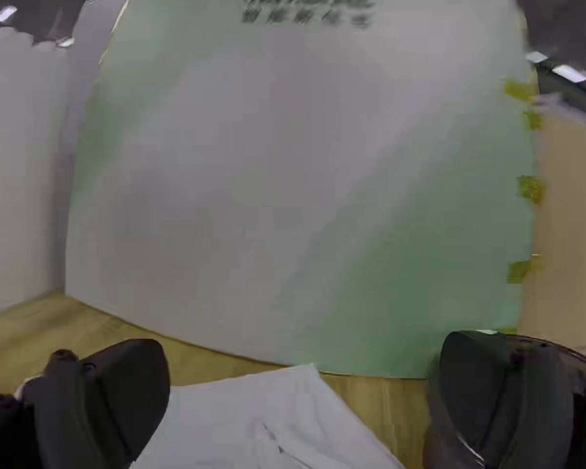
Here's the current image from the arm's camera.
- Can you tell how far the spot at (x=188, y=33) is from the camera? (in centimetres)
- 53 cm
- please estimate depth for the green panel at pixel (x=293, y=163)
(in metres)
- 0.51 m
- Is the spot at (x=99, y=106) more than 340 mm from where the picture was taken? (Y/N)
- Y
